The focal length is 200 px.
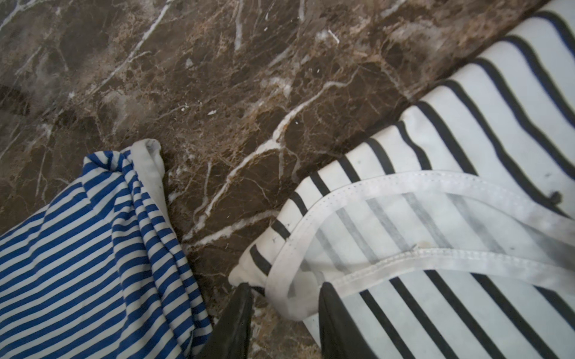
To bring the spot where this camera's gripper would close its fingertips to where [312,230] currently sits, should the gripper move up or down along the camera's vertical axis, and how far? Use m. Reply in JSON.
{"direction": "up", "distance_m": 0.024}

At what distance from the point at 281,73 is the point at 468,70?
111 mm

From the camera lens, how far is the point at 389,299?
0.351 ft

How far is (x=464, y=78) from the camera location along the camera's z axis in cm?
10.7

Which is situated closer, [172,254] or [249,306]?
[249,306]

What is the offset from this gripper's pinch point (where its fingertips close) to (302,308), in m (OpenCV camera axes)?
(0.010, 0.015, 0.013)

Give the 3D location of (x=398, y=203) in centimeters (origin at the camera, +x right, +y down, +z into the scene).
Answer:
(6.0, 1.2, 10.6)

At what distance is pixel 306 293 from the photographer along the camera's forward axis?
0.110 m

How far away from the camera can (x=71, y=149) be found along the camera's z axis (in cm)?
19.3

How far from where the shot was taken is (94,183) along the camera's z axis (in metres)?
0.141

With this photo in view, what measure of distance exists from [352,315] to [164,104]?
20.0 centimetres

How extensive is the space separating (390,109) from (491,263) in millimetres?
90

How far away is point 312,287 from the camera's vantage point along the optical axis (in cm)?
11.1

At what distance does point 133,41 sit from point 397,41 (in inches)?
8.92

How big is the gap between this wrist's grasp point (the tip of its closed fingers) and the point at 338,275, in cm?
3.4

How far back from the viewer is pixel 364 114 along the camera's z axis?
0.425ft

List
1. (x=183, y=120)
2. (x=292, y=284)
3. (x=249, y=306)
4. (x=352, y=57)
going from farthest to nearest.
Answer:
(x=183, y=120) → (x=352, y=57) → (x=292, y=284) → (x=249, y=306)

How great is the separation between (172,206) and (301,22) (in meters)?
0.163

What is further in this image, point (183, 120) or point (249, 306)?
point (183, 120)

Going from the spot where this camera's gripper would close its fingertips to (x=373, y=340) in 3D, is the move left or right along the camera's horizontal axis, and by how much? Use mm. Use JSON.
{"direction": "right", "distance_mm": 47}

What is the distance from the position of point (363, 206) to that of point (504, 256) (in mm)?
66

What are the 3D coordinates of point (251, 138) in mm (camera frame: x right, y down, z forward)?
(-24, -28, 148)

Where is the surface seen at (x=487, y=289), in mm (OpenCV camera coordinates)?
(97, 50, 97)

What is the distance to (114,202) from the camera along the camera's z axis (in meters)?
0.150

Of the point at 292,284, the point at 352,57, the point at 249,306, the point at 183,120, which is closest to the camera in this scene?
the point at 249,306

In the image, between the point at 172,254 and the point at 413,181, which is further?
the point at 172,254

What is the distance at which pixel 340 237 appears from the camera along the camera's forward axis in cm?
11.2
